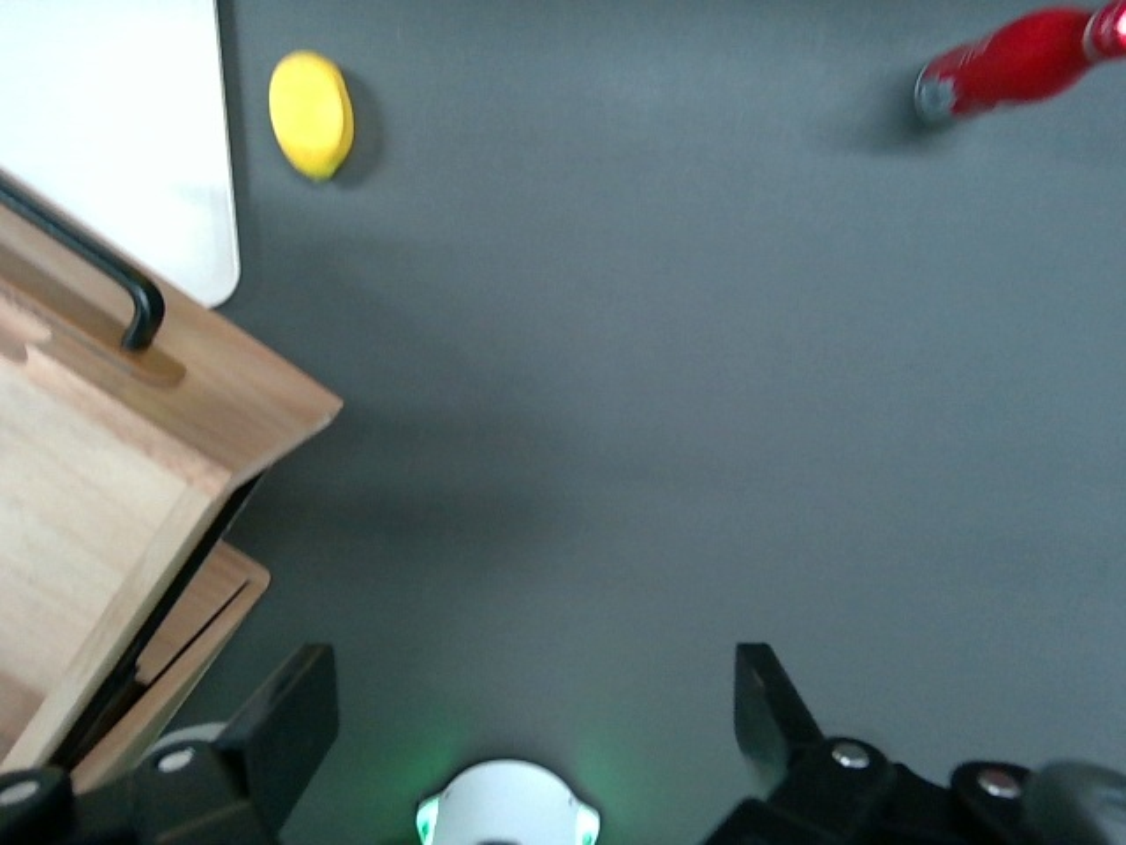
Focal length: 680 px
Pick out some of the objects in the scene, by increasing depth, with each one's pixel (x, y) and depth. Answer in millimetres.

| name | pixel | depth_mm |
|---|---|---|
| red bottle | [1040, 55] | 362 |
| yellow lemon | [310, 102] | 483 |
| white board | [113, 111] | 515 |

